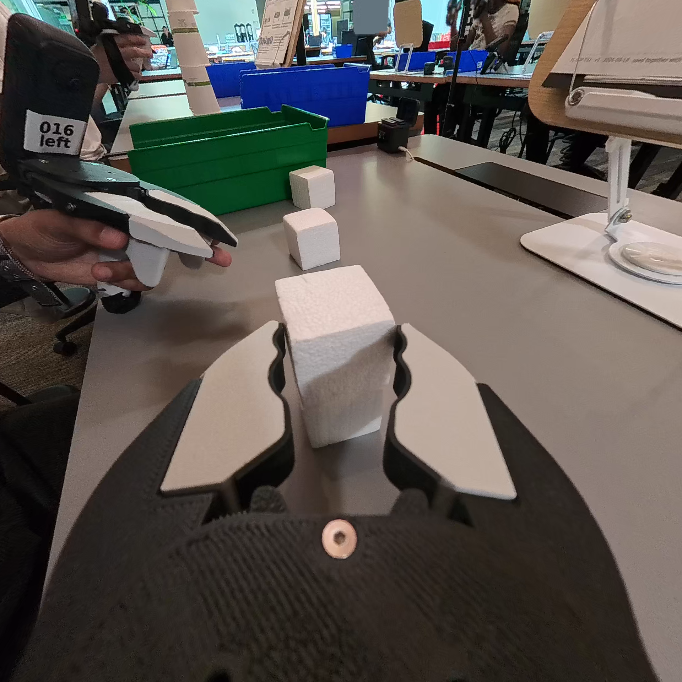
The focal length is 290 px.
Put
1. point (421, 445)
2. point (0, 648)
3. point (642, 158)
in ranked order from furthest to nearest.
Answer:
point (642, 158)
point (0, 648)
point (421, 445)

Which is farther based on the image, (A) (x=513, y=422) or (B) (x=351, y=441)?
(B) (x=351, y=441)

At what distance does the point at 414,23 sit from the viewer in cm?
200.9

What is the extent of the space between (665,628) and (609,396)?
0.415 ft

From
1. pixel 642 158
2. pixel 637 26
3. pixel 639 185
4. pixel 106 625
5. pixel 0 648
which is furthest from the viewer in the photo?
pixel 639 185

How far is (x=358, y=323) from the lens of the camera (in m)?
0.122

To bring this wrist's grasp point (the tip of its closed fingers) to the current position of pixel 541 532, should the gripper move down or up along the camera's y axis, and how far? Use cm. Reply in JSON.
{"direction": "down", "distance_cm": 4.4}

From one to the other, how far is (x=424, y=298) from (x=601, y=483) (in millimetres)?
188

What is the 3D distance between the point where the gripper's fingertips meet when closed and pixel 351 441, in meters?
0.086

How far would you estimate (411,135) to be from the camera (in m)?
0.770

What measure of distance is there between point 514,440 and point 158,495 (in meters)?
0.085

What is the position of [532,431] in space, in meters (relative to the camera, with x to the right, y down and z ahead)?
(0.127, 0.059, 0.189)

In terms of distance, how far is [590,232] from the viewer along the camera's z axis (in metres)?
0.355

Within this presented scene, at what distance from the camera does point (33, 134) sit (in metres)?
0.208

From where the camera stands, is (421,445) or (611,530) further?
(611,530)

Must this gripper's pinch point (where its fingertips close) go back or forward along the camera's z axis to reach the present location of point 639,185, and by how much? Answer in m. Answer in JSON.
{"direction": "forward", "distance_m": 2.070}

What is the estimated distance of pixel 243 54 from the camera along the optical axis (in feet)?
14.196

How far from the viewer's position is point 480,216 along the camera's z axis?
409 mm

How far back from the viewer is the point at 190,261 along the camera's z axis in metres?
0.283

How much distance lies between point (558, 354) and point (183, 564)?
10.80 inches

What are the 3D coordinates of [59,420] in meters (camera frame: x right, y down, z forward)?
(-0.298, 0.085, 0.304)

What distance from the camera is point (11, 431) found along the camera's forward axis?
11.27 inches

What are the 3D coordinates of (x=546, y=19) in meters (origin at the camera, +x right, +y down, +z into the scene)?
(0.988, -1.549, 1.376)

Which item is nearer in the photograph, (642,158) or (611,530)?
(611,530)

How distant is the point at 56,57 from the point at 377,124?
0.694 m

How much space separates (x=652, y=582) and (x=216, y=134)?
75.0 cm

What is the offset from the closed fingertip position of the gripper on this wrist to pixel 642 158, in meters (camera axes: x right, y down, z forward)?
(1.492, -0.895, 1.269)
